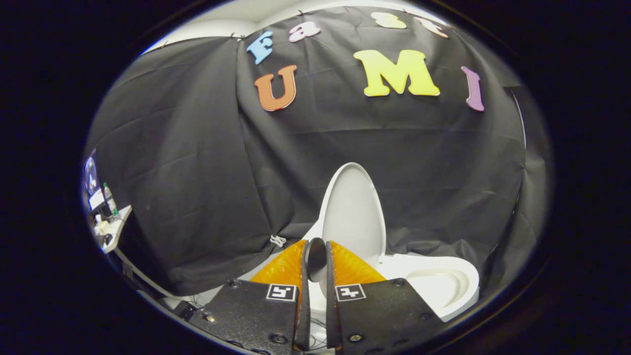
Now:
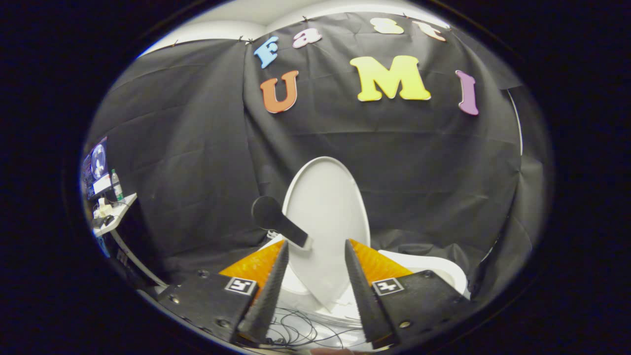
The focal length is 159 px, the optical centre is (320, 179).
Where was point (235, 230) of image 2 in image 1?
[237, 237]
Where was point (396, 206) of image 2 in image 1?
[404, 204]
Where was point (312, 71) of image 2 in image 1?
[311, 65]
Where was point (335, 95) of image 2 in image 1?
[339, 91]
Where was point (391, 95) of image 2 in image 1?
[400, 90]
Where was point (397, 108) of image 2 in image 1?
[405, 104]
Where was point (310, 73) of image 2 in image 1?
[310, 67]
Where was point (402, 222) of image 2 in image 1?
[410, 220]
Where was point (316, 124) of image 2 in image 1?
[318, 121]
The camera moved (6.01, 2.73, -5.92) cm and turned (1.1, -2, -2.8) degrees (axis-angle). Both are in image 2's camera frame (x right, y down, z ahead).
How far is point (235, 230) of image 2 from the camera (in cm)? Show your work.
Same point in image 1: (237, 237)
Lens distortion: too large to triangulate
Estimated depth ≈ 110.6 cm
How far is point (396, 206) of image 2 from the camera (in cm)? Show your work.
Same point in image 1: (404, 204)
Lens distortion: too large to triangulate
Estimated depth ≈ 86.0 cm
